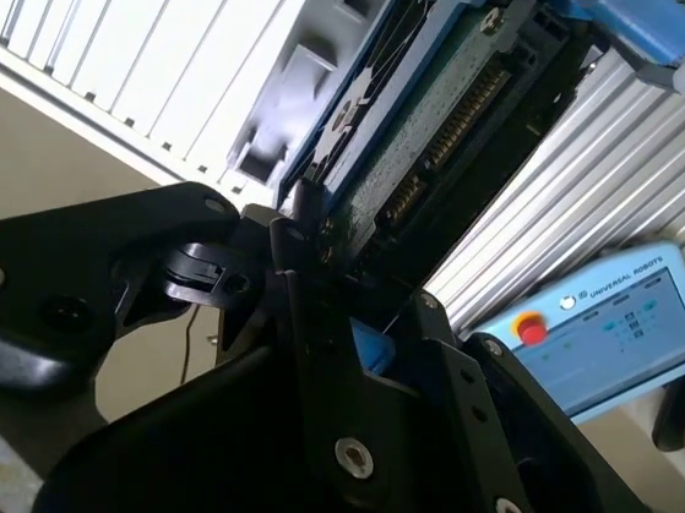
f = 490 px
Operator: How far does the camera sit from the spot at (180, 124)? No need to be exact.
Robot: Approximately 46 centimeters.
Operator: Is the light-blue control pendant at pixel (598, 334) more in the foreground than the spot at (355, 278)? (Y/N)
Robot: N.
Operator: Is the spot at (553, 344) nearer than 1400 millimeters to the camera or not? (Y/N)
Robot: Y.
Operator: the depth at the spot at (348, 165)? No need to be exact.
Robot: Approximately 15 centimeters.
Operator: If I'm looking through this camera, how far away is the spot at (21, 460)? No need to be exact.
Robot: Approximately 6 centimeters.
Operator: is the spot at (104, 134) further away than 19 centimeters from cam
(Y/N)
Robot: Y.
